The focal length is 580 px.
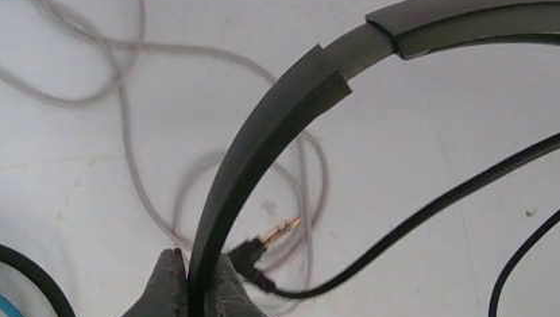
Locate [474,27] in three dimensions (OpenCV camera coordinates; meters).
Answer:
(0.031, -0.021, 0.101)

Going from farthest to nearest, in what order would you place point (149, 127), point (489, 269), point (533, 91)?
1. point (533, 91)
2. point (489, 269)
3. point (149, 127)

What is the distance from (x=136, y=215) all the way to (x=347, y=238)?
16.7 cm

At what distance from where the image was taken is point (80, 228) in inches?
15.63

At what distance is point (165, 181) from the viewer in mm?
426

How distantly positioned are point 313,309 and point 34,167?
233 mm

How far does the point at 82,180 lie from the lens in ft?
1.33

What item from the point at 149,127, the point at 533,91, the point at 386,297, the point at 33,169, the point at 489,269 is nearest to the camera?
the point at 33,169

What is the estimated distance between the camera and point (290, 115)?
0.339 ft

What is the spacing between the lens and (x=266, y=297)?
433 mm

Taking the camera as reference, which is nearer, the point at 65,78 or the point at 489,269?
the point at 65,78

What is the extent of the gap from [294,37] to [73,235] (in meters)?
0.24

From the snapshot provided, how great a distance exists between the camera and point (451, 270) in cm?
49.2

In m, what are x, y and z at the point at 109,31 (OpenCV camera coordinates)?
(-0.130, -0.096, 0.436)

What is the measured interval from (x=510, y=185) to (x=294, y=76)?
18.37 inches

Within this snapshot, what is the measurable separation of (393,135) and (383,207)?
62mm

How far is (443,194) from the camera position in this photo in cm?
49.5

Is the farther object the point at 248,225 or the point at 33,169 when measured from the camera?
the point at 248,225

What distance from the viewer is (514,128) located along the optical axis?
544mm

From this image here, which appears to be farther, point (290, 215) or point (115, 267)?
point (290, 215)

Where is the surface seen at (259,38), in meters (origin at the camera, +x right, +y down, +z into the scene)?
(-0.018, -0.096, 0.478)

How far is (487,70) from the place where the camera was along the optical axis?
548mm

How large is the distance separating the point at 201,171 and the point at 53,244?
0.12m
